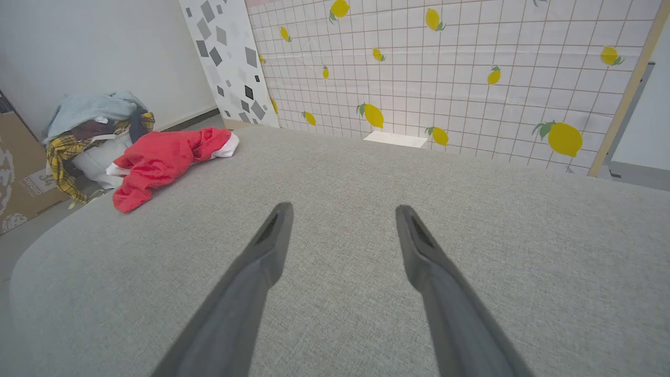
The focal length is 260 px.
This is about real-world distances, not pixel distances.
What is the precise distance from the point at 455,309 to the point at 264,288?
0.174 ft

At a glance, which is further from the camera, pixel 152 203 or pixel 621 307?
pixel 152 203

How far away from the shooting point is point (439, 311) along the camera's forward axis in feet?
0.224

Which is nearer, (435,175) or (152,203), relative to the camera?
(435,175)

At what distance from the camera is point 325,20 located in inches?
34.58

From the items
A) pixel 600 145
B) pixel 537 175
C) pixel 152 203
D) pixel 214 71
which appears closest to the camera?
pixel 537 175

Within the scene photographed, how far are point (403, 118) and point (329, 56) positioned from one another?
0.355 metres

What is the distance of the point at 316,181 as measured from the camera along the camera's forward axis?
35.2cm

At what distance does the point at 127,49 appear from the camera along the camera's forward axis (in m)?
1.446

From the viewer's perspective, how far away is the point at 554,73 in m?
0.609

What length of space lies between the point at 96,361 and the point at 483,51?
90.6 centimetres

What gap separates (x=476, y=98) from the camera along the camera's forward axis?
740 mm

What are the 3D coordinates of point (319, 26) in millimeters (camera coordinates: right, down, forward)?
(-57, -564, 905)

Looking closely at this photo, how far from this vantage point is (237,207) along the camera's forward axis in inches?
13.03

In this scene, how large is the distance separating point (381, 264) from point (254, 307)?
17.2 centimetres

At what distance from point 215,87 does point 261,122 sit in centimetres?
37.0

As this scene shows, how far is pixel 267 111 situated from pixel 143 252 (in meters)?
1.131

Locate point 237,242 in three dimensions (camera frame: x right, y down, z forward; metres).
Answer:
(-0.105, 0.060, 0.279)

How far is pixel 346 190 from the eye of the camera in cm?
32.5

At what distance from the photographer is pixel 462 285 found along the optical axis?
2.75 inches

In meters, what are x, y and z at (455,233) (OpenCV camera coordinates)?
(0.114, 0.044, 0.244)

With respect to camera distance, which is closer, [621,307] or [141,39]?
[621,307]

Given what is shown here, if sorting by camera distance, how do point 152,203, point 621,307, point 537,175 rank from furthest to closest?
point 152,203, point 537,175, point 621,307
